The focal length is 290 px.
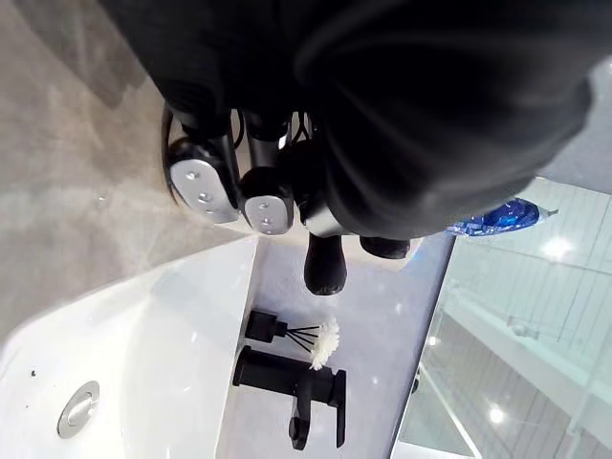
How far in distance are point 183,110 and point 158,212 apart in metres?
0.067

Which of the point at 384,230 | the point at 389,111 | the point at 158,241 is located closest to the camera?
the point at 389,111

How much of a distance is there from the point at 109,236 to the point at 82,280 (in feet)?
0.053

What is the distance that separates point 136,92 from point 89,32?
24 millimetres

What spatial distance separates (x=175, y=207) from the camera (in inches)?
5.40

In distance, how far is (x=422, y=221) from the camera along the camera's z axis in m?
0.069

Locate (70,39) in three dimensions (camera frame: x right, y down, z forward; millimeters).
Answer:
(-53, -44, 61)

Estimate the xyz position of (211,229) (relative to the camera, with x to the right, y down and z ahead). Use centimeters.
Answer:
(-6.1, -0.7, 17.1)

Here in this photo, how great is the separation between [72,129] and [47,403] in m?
0.090

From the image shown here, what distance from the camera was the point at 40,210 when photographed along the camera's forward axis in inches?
2.71

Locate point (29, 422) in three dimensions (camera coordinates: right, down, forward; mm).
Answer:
(-90, 57, 88)

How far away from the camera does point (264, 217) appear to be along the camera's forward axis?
0.331 ft

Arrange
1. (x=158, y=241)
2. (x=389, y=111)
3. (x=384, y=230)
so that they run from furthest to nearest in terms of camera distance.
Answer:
1. (x=158, y=241)
2. (x=384, y=230)
3. (x=389, y=111)

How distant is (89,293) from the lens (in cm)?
9.5

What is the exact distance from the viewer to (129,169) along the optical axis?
0.097m

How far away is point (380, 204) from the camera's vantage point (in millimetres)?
67

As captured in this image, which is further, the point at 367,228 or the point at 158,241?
the point at 158,241

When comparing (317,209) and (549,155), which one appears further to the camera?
(317,209)

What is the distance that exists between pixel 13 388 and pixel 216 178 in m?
0.084

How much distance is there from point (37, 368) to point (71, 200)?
5.4 centimetres

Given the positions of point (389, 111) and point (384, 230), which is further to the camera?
point (384, 230)

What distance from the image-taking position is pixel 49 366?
9.0 cm

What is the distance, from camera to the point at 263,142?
102mm
